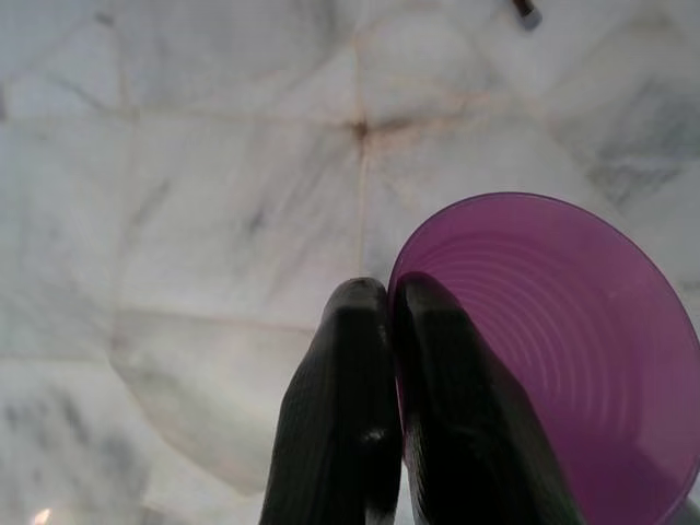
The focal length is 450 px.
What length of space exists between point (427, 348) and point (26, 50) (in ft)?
3.33

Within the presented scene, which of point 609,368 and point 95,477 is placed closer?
point 609,368

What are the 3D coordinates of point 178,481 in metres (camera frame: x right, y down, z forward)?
(-0.264, 0.329, 0.665)

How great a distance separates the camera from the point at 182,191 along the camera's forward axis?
744mm

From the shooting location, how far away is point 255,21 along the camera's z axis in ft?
2.57

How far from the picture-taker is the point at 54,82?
30.89 inches

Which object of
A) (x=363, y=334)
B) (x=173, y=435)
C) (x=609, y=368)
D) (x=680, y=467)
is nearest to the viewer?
(x=363, y=334)

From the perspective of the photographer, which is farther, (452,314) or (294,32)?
(294,32)

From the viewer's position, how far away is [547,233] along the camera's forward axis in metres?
0.12

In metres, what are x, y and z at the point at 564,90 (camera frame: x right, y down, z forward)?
(0.360, -0.296, 0.758)

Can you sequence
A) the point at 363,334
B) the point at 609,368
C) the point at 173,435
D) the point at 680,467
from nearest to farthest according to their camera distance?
the point at 363,334 < the point at 680,467 < the point at 609,368 < the point at 173,435

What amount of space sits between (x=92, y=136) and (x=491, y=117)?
687 millimetres

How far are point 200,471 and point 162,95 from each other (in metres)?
0.62

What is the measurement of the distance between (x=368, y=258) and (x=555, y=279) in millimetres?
567

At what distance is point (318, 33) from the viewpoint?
2.529ft

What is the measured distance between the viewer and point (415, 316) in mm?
72

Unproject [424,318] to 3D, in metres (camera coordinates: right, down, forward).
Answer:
(0.011, 0.009, 0.071)

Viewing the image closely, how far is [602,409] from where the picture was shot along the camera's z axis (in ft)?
0.37

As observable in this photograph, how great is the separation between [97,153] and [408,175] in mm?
541

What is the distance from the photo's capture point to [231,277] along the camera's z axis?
0.70 m

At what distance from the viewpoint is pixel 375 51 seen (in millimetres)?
754

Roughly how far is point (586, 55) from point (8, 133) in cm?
103.1

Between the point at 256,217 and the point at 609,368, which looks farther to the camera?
the point at 256,217
